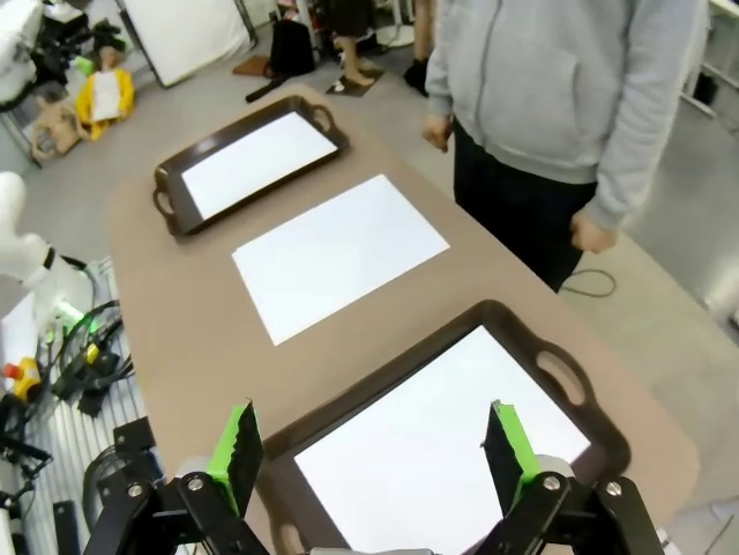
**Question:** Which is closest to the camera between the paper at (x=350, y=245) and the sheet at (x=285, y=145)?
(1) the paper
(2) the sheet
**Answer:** (1) the paper

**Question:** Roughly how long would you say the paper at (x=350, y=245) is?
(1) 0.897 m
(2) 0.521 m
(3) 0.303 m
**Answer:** (3) 0.303 m

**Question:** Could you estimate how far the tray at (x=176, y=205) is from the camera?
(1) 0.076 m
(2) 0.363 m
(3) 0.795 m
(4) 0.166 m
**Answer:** (3) 0.795 m

